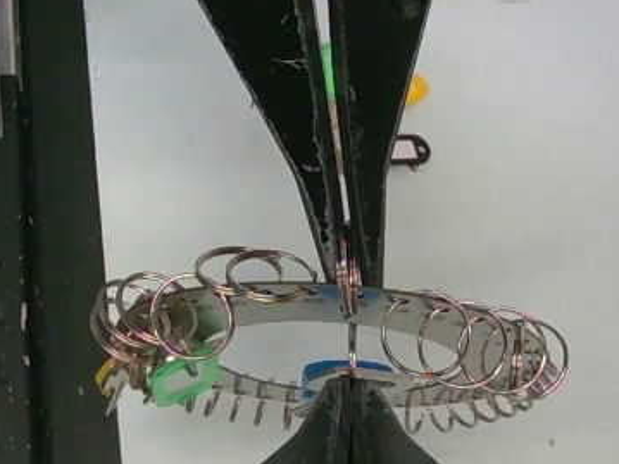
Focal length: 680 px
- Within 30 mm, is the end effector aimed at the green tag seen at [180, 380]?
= No
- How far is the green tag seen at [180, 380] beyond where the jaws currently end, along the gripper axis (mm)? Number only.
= 42
